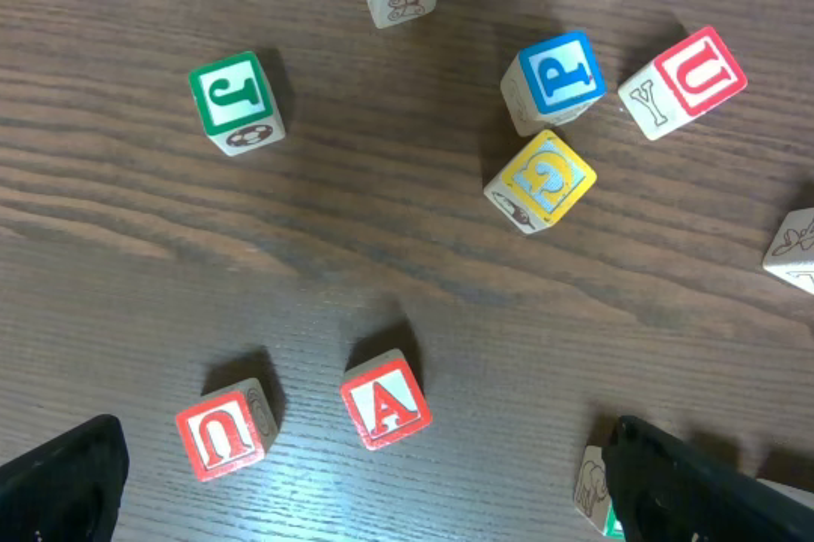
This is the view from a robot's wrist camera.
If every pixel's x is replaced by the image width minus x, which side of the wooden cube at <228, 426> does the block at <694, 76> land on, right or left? Left
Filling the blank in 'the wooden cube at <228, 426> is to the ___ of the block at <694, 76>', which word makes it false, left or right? Right
